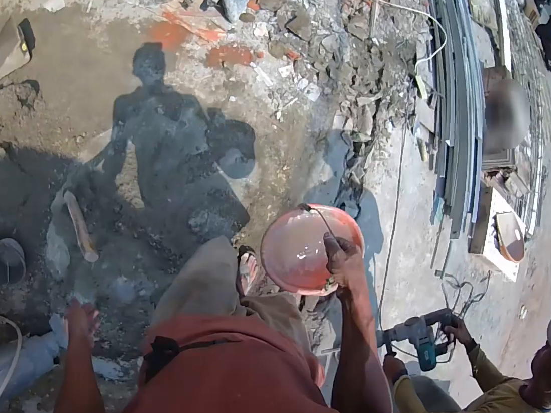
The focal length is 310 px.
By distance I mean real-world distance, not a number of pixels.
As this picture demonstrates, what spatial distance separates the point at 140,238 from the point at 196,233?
228 mm

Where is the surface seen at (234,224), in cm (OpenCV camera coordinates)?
(-18.2, 7.8, 137.5)

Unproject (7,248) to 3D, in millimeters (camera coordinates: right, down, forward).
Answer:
(-1131, 175, 943)

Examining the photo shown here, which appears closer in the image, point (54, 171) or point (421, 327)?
point (421, 327)

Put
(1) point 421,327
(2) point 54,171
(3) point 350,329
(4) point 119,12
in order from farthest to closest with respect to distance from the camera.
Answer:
(4) point 119,12, (2) point 54,171, (1) point 421,327, (3) point 350,329

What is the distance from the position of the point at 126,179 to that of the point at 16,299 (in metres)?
0.832

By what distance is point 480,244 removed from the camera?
1.717 metres

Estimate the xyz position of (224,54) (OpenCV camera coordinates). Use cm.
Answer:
(-23.4, -78.9, 145.3)

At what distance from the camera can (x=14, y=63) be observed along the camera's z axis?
42.50 inches

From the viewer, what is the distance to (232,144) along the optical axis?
1.408 metres

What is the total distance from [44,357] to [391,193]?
1865 millimetres

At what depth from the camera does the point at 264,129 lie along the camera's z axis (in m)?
1.465

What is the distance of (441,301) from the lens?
173.0 centimetres

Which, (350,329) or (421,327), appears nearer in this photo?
(350,329)

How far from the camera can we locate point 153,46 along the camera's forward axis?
1.372 metres

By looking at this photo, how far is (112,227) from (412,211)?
1542 mm

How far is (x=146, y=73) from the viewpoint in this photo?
4.560 ft

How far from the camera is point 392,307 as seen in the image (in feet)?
5.200

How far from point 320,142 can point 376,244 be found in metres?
0.599

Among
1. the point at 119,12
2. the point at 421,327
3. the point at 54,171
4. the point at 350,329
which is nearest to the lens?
the point at 350,329

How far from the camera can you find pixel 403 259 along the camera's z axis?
1.611 m

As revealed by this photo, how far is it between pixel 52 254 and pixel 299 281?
115.6 cm
